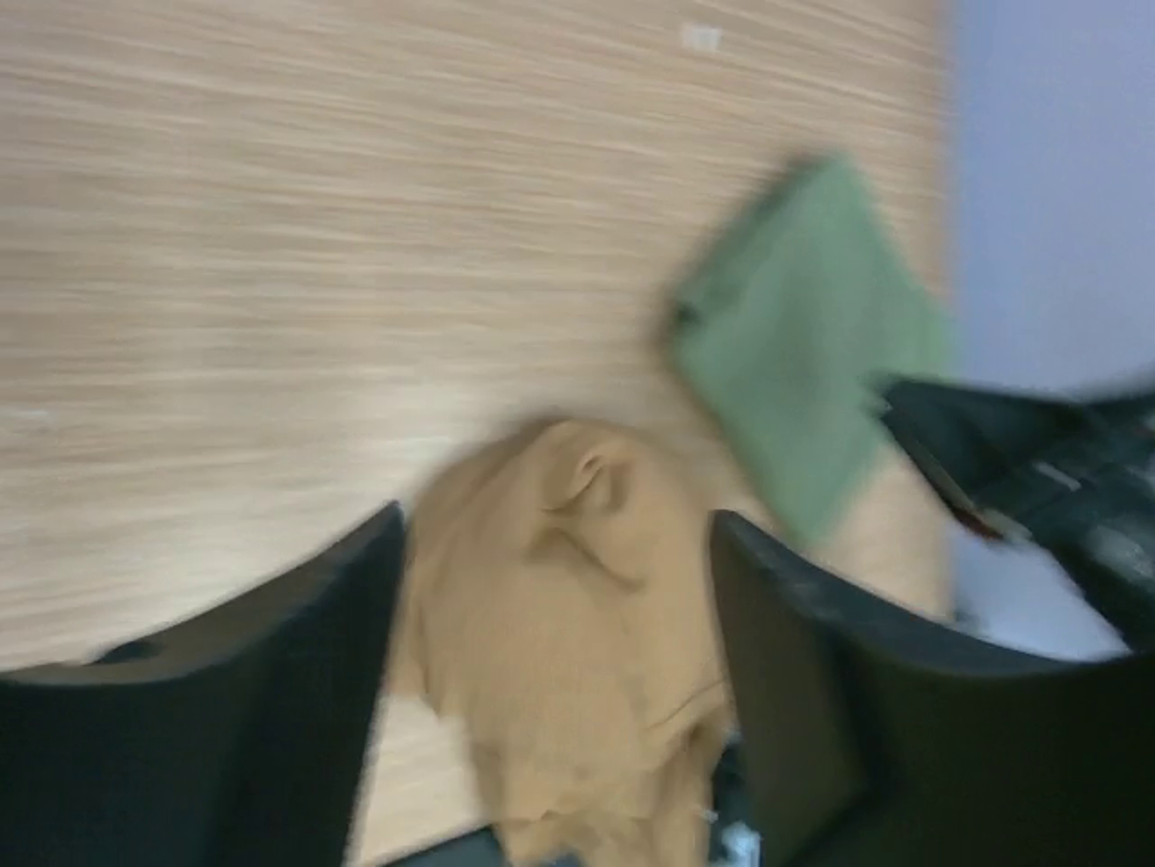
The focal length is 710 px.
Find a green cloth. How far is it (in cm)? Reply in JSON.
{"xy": [803, 306], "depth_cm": 50.5}
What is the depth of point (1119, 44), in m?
0.581
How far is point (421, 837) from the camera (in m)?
0.409
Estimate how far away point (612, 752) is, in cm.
43.1
